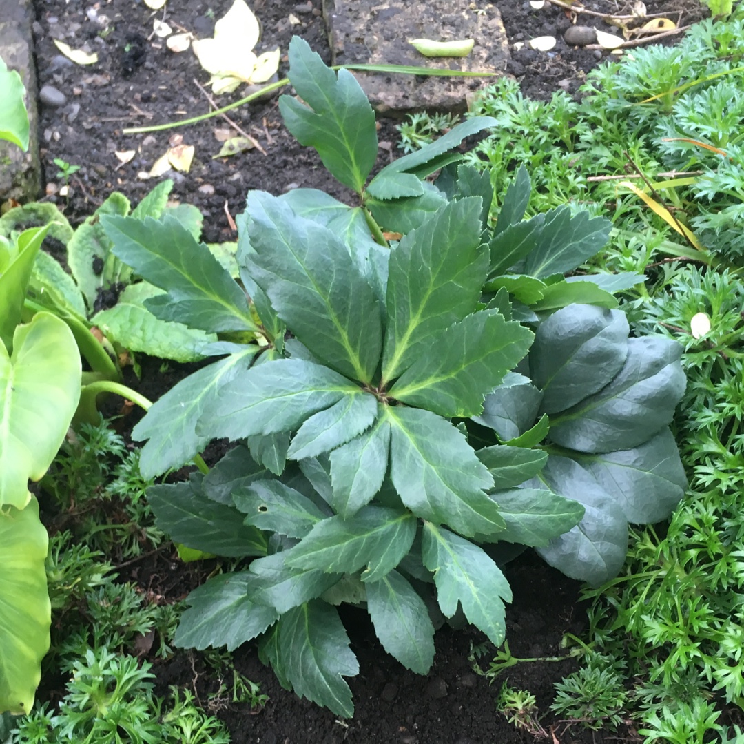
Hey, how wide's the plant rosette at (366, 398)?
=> 40.0 cm
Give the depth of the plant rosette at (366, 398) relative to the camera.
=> 56.8 cm
